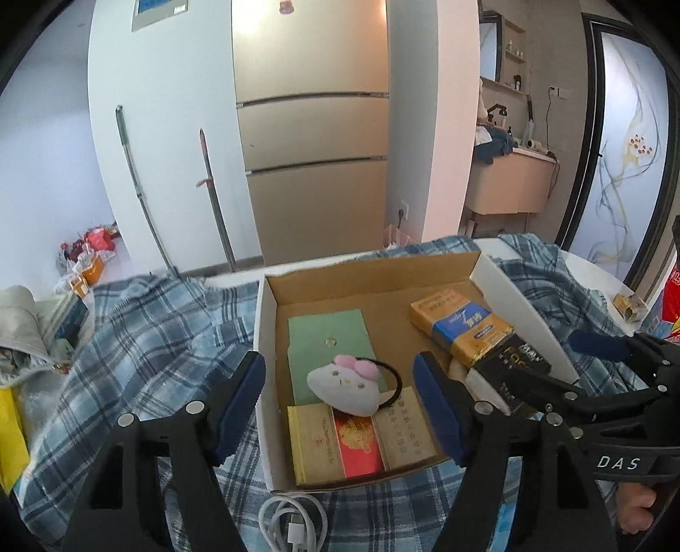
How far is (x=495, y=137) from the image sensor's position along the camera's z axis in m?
0.952

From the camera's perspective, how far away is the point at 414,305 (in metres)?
0.233

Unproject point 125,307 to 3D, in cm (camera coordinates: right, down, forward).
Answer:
(-22.9, 2.2, 20.8)

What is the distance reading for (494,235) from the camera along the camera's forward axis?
1.939 m

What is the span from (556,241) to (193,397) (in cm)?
218.6

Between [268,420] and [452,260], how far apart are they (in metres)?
0.236

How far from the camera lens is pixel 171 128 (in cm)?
94.2

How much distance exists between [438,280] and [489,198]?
125.1cm

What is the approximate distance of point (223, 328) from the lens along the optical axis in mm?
241

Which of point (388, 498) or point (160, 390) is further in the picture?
point (160, 390)

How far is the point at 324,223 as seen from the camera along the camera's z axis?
994 millimetres

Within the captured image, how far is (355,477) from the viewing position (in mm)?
120

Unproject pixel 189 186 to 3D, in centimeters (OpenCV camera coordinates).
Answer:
(-81.5, -54.4, 117.6)

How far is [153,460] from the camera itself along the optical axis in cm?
5.0

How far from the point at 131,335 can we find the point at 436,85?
4.044 feet

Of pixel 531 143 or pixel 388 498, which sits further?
pixel 531 143

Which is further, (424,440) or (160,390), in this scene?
(160,390)

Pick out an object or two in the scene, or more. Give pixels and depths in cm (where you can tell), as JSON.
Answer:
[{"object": "grey bag", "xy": [21, 327]}, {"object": "pink bow", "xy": [366, 369], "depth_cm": 15.3}, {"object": "white charging cable", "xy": [293, 528]}, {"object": "yellow-blue tissue pack", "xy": [461, 325], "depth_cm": 20.0}, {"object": "gold-red flat pack", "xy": [361, 442], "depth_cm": 13.9}, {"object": "open cardboard box", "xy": [374, 276], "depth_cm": 26.0}]
